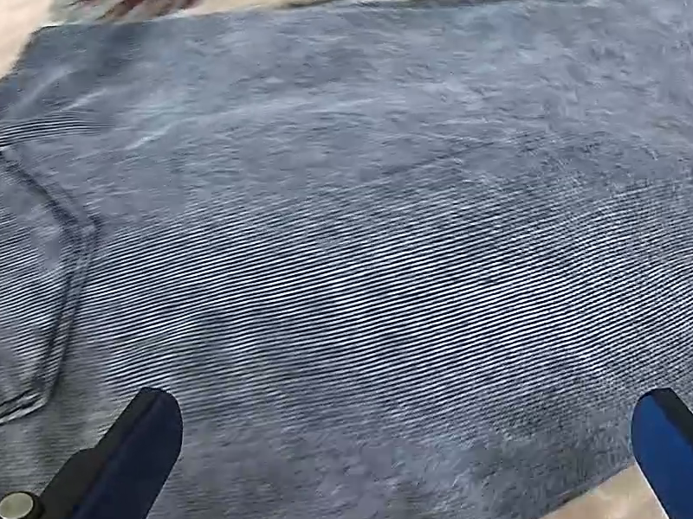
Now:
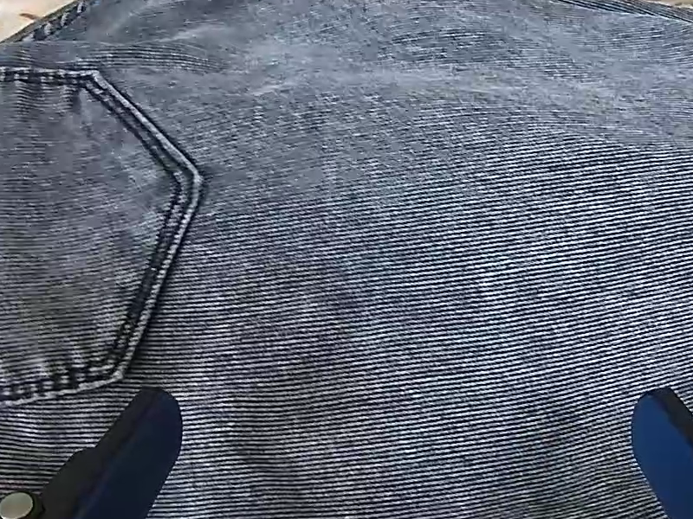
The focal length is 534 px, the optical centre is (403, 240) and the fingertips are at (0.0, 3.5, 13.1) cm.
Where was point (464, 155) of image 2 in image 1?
[306, 173]
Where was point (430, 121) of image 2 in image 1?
[274, 147]
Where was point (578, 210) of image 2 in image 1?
[421, 208]
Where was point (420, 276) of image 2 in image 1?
[277, 289]
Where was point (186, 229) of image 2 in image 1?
[86, 272]
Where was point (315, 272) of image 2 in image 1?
[187, 296]
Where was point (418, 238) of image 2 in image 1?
[272, 255]
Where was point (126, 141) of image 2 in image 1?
[34, 204]
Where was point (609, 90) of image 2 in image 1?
[461, 85]
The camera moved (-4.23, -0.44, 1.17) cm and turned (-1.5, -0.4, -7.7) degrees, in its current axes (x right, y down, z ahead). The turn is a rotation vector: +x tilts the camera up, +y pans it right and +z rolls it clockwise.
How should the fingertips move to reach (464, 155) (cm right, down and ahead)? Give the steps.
In image 1: (306, 173)
Lens distortion: small
Corrected for the turn = (306, 173) rotated by (1.5, 0.4, 7.7) degrees = (320, 147)
Disparity in x = 320 - 464 = -144 px
Pixels from centre = 320 - 403 = -83 px
Depth = (focal length × move right - pixels from centre × move ahead) / disparity = (534 × (-4.23) - (-83) × 1.17) / (-144) = (-2258.82 - (-97.11)) / (-144) = -2161.71 / (-144) = 15.0 cm
Right of the camera = (x - centre x) × depth / focal length = (464 - 403) × 15.0 / 534 = 1.7 cm
Down from the camera = (y - centre y) × depth / focal length = (155 - 240) × 15.0 / 534 = -2.4 cm
From the fingertips = (right, down, depth) - fingertips = (1.7, -2.4, 15.0) - (0.0, 3.5, 13.1) = (1.7, -5.9, 1.9) cm
Between the fingers? no
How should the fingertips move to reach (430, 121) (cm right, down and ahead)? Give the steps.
In image 1: (274, 147)
Lens distortion: small
Corrected for the turn = (274, 147) rotated by (1.5, 0.4, 7.7) degrees = (292, 116)
Disparity in x = 292 - 430 = -138 px
Pixels from centre = 292 - 403 = -111 px
Depth = (focal length × move right - pixels from centre × move ahead) / disparity = (534 × (-4.23) - (-111) × 1.17) / (-138) = (-2258.82 - (-129.87)) / (-138) = -2128.95 / (-138) = 15.4 cm
Right of the camera = (x - centre x) × depth / focal length = (430 - 403) × 15.4 / 534 = 0.8 cm
Down from the camera = (y - centre y) × depth / focal length = (121 - 240) × 15.4 / 534 = -3.4 cm
From the fingertips = (right, down, depth) - fingertips = (0.8, -3.4, 15.4) - (0.0, 3.5, 13.1) = (0.8, -6.9, 2.3) cm
Between the fingers? no
